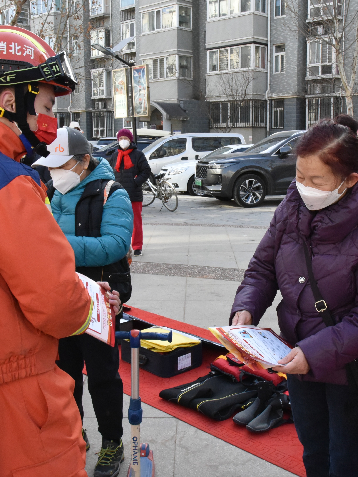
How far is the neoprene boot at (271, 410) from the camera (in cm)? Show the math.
Opposite edges: (286, 394), (253, 432)
Real span ≈ 33.2 cm
Span in the image = √((286 - 253)² + (432 - 394)²) = 50 px
Focal length ≈ 540 px
Distance = focal length × real span / span in the image = 540 × 33.2 / 50 = 358.6 cm
